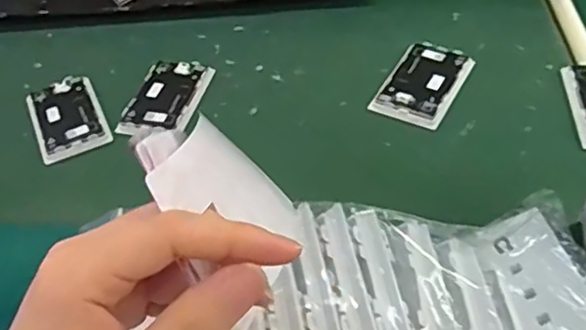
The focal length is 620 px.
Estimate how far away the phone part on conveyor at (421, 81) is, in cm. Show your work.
Endpoints: (444, 47), (399, 120)
Actual span ≈ 8.2 cm
Span in pixels = √((444 - 399)² + (120 - 47)²) = 86 px
Depth = focal length × actual span / span in pixels = 620 × 8.2 / 86 = 59.1 cm
